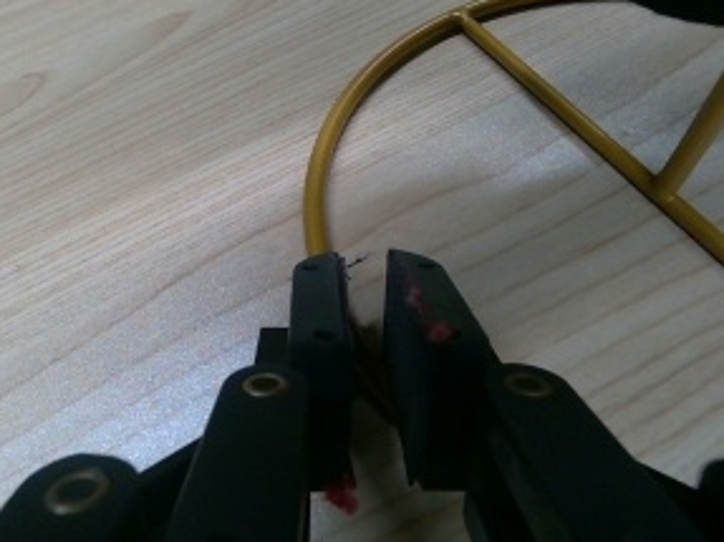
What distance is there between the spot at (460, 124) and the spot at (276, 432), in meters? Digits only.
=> 0.109
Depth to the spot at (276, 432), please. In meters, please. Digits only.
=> 0.061
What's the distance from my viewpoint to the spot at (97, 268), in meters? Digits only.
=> 0.126
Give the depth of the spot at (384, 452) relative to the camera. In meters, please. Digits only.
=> 0.098
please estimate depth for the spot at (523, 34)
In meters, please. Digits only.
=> 0.166
